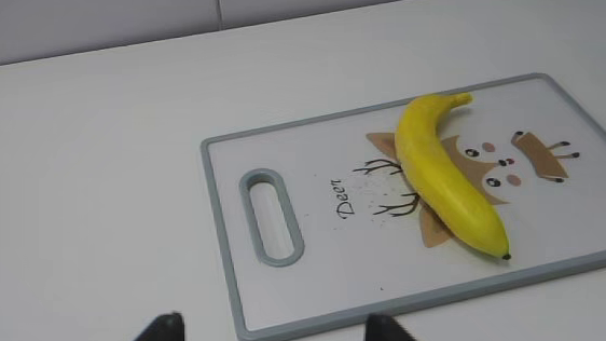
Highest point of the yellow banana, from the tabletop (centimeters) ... 4.0
